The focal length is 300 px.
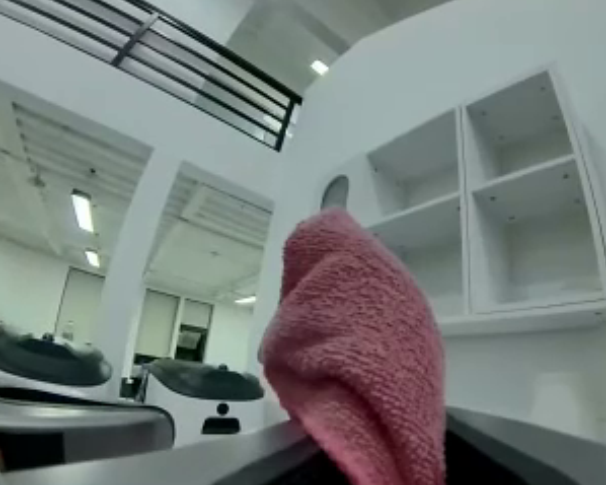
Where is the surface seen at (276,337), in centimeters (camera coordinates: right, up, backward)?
(-0.9, -3.1, -10.0)

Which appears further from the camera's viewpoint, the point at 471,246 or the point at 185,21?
the point at 185,21

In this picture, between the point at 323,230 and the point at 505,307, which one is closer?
the point at 323,230

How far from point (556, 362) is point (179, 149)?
8.758 ft

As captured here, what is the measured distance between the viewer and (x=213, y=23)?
3.380m

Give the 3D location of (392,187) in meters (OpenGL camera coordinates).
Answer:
(0.345, 0.222, -1.180)

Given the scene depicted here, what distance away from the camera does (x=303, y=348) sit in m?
0.091

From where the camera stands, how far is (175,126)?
2.469 meters

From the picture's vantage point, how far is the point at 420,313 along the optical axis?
8.6 centimetres

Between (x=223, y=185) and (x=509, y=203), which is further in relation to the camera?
(x=223, y=185)

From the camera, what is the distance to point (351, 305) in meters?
0.091

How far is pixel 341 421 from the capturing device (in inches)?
2.83

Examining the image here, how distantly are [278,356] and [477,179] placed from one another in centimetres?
79.3

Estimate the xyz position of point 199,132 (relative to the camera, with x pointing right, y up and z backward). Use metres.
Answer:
(-0.870, 0.885, -2.557)

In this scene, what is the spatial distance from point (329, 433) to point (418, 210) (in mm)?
811

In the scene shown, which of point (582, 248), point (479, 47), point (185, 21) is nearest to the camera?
point (582, 248)

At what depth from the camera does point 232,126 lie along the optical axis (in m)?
2.727

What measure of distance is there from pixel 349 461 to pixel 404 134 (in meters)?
1.057

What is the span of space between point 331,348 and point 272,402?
64.76 inches

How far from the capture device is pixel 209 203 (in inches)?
133.03

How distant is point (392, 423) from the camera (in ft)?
0.221

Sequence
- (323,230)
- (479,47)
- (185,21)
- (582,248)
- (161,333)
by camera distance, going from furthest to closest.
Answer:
(161,333)
(185,21)
(479,47)
(582,248)
(323,230)

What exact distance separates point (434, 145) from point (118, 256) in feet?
6.719
